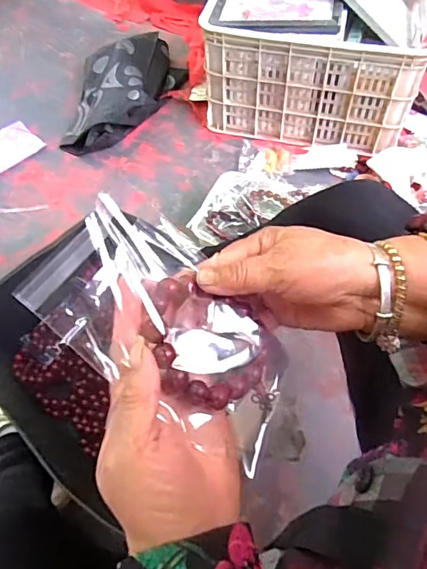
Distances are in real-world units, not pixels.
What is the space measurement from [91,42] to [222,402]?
4.819ft

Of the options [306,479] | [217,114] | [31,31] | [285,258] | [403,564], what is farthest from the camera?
[31,31]

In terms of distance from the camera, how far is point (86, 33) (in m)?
1.455

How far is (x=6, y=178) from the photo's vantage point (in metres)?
1.106

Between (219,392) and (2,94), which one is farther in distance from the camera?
(2,94)

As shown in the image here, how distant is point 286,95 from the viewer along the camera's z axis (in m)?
1.015

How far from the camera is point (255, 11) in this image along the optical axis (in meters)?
0.929

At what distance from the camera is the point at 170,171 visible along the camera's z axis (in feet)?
3.604

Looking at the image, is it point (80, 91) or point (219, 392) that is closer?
point (219, 392)

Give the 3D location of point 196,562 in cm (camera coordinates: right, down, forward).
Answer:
(-0.8, 12.6, 25.2)

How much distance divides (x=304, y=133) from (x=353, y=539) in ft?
3.193

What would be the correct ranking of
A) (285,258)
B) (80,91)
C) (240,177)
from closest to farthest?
(285,258), (240,177), (80,91)

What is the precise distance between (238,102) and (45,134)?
0.528 meters

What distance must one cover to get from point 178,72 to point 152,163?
37.1cm

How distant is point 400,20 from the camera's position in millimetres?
1031

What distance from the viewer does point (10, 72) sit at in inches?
53.88

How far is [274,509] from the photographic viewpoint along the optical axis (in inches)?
30.39

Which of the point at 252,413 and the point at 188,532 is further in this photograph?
the point at 252,413

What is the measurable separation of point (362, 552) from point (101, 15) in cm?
171.9

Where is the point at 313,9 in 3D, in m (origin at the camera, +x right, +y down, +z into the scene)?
(0.216, -0.593, 0.891)

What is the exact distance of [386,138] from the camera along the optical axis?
3.441ft

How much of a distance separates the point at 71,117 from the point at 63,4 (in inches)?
28.01

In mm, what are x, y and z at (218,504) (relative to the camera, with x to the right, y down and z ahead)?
(3, 109, 271)
